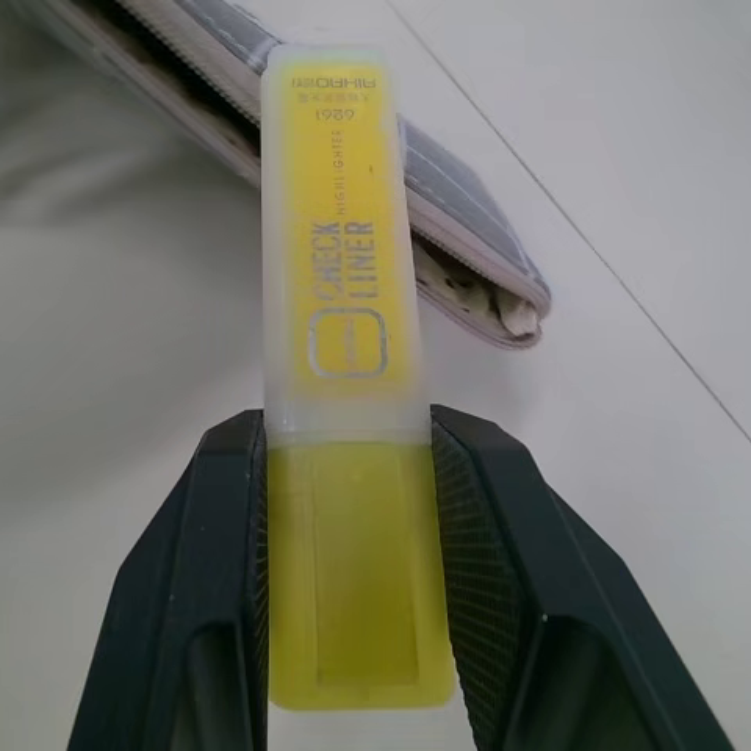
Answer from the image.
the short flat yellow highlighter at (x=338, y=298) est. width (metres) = 0.023
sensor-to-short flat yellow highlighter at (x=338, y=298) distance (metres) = 0.097
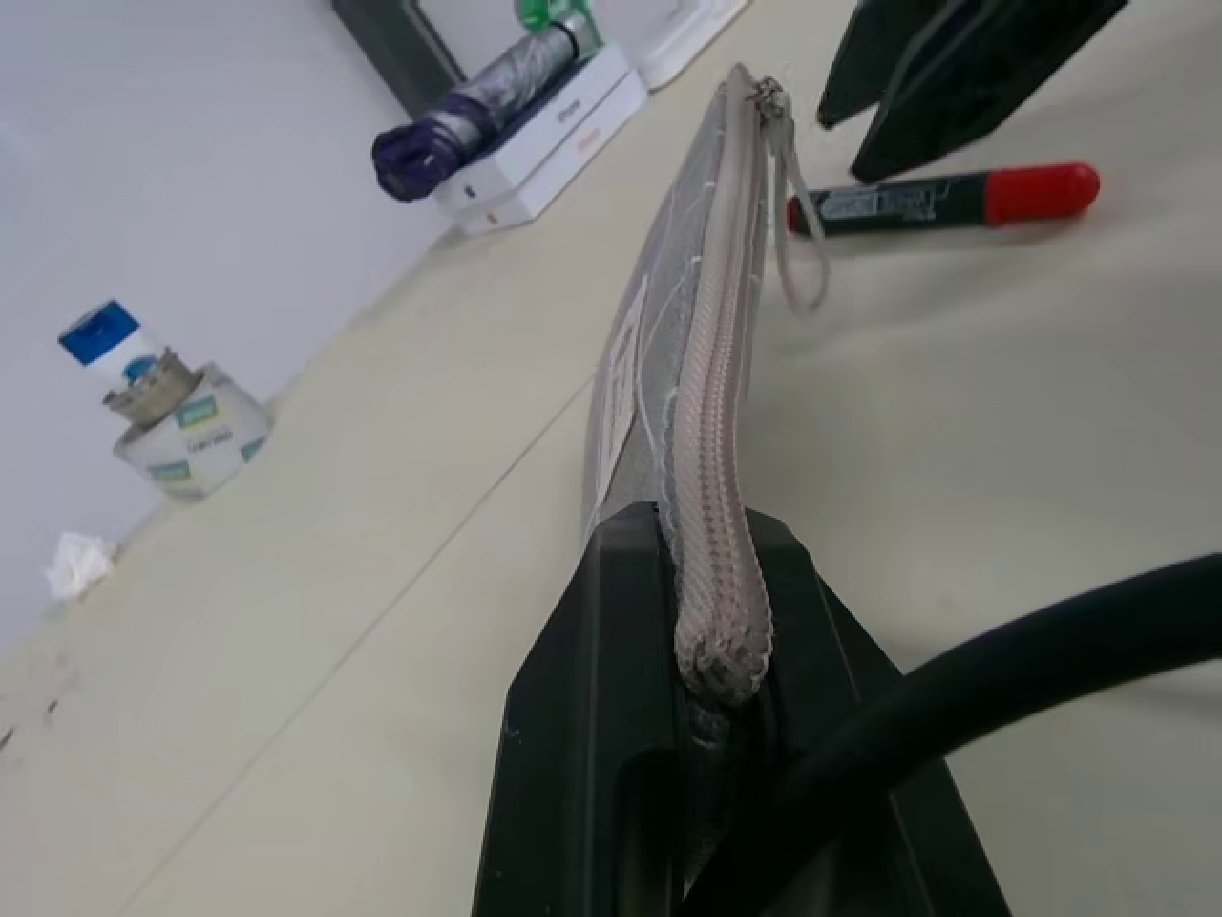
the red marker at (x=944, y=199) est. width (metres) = 0.018
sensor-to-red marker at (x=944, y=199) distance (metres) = 0.264
